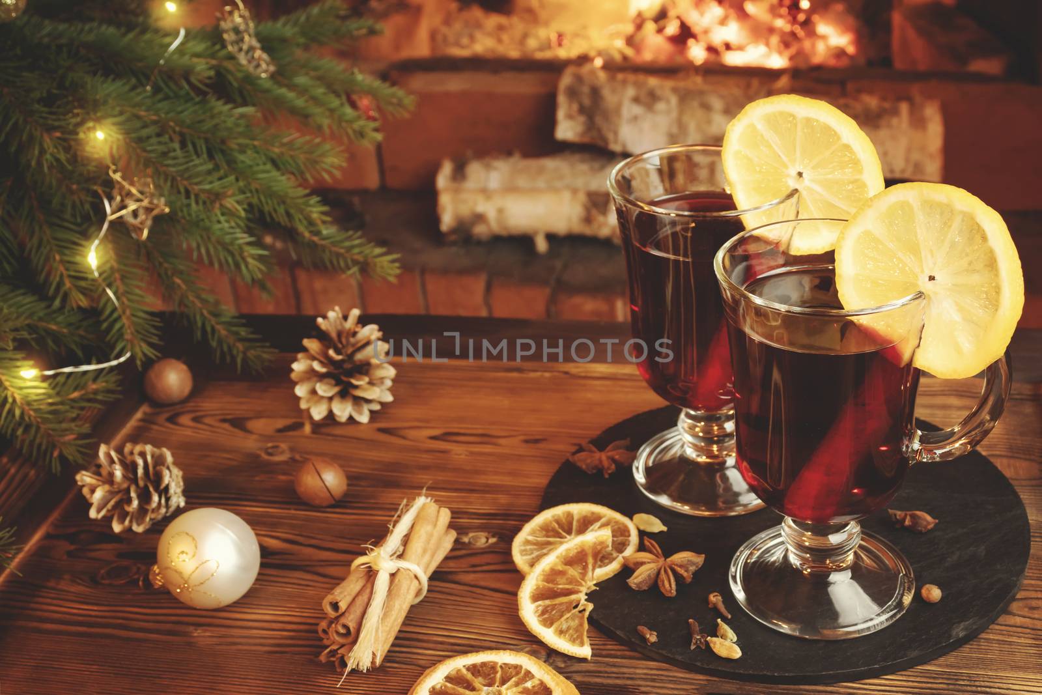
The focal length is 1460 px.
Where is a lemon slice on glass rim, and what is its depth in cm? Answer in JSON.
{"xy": [936, 269], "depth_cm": 47.5}
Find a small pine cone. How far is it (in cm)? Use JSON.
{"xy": [343, 369], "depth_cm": 66.4}
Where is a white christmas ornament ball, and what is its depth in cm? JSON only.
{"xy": [208, 557], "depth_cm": 54.0}
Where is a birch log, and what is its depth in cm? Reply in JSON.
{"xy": [720, 102], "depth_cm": 90.6}
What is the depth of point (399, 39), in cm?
109.5
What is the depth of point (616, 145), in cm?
92.3
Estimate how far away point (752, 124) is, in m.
0.54
